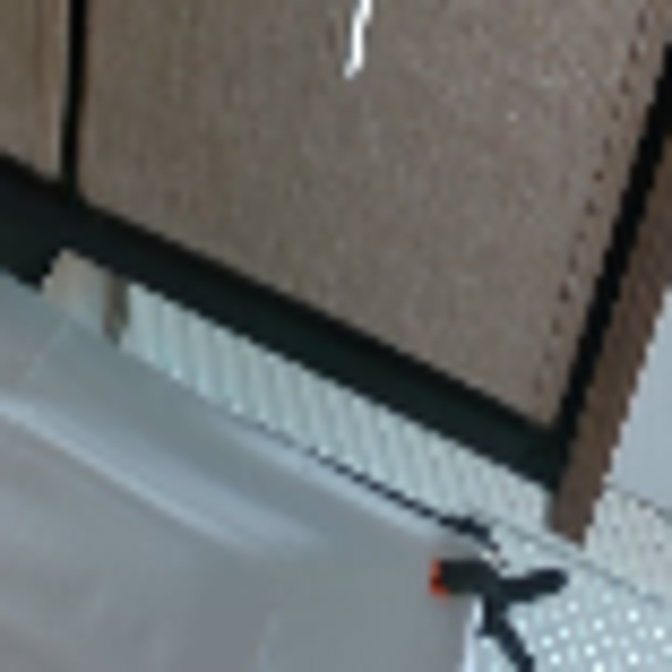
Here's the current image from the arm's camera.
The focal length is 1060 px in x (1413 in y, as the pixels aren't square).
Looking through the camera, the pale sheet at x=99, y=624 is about 76.1 cm away.
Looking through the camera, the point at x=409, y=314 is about 39.4 cm away.
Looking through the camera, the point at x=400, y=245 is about 38.5 cm away.
